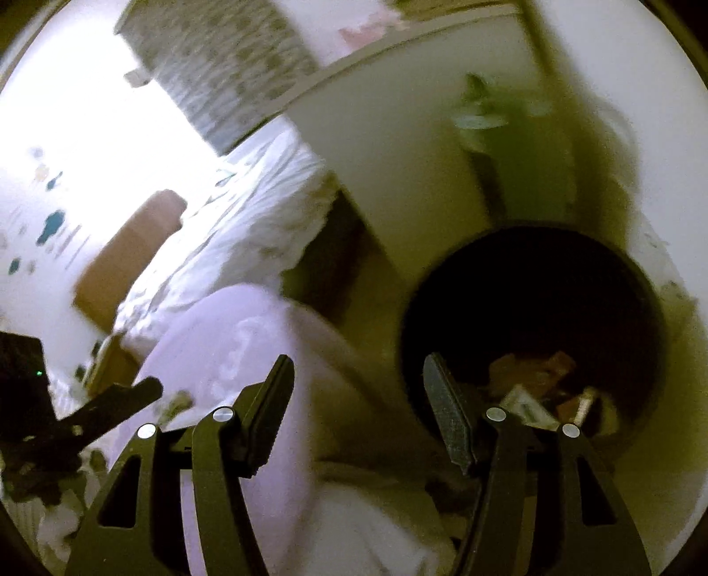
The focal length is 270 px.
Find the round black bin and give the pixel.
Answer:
[637, 284]

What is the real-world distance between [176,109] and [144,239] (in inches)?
49.26

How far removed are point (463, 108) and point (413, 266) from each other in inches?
21.17

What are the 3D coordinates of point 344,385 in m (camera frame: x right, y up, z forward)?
(-0.010, -0.077, 0.226)

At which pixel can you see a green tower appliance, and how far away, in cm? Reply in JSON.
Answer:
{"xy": [500, 146], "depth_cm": 31.4}

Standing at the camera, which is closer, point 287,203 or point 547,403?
point 547,403

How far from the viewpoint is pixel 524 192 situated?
0.36 meters

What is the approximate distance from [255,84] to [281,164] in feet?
2.77

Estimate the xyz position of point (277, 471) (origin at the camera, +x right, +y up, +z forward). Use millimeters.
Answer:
(-57, -127, 162)

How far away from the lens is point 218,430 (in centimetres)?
6.5

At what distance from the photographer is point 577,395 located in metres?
0.29

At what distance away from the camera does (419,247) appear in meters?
0.78

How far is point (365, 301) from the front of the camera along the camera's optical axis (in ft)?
3.41

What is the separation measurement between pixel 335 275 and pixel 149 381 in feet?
2.93

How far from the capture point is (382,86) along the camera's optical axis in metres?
0.44

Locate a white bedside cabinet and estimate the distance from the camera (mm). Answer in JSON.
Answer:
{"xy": [398, 146], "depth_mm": 547}

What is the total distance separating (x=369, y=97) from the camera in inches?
18.31

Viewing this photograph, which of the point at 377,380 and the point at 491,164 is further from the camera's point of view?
the point at 491,164

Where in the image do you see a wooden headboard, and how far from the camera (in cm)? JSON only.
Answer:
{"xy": [128, 253], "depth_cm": 185.8}

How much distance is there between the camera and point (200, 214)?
2137 millimetres
